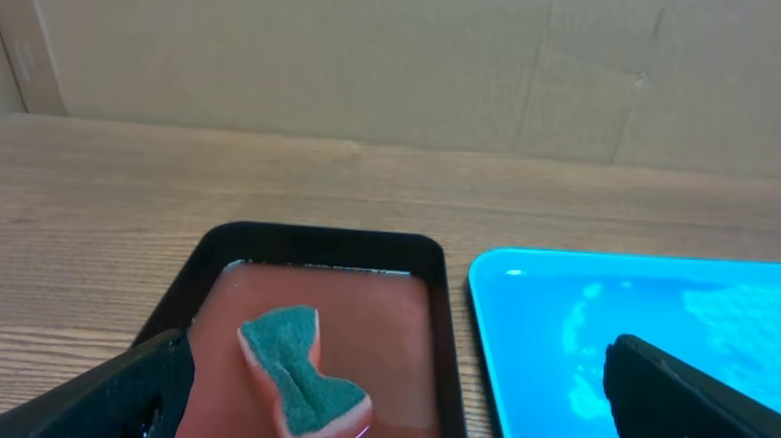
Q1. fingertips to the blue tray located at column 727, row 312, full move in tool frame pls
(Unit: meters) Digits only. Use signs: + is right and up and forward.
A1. [+0.278, -0.169, +0.210]

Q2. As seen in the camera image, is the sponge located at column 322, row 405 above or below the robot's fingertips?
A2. below

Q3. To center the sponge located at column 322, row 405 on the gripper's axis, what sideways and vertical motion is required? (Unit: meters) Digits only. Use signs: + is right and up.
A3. [-0.041, -0.125]

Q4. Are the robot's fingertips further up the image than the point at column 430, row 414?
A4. yes

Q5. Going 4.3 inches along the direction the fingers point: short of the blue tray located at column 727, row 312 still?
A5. yes

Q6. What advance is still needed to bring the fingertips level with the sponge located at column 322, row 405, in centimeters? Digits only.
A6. 8.5

